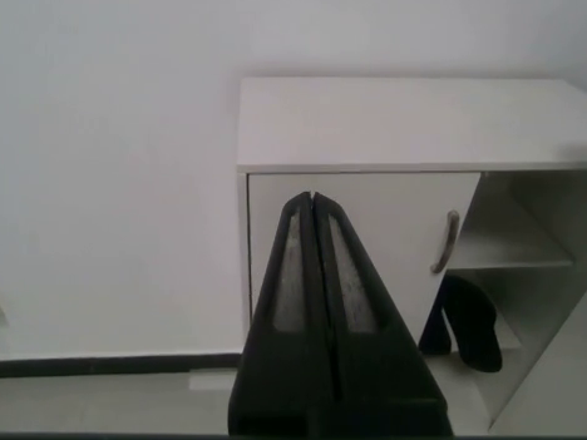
distance camera to the spot at pixel x=499, y=355 (millimetres)	653
the spot at pixel x=585, y=188 camera range (millimetres)	550
the spot at pixel x=77, y=193 range from camera (millimetres)	637
depth of the spot at pixel x=289, y=148 (millimetres)	376
